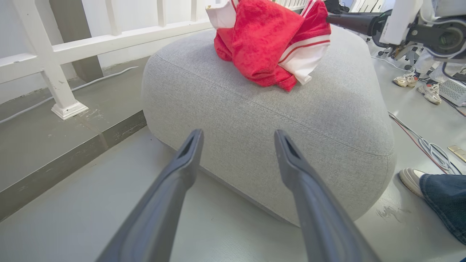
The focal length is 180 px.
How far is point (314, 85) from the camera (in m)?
0.33
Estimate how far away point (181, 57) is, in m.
0.36
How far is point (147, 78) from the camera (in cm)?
39.3
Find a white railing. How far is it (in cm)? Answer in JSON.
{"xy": [54, 55], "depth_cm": 42.8}
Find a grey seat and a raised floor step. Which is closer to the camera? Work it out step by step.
Grey seat: at (276, 120), depth ~ 29.8 cm
Raised floor step: at (72, 153), depth ~ 44.3 cm
Compare the depths: 29.8 < 44.3
Answer: grey seat
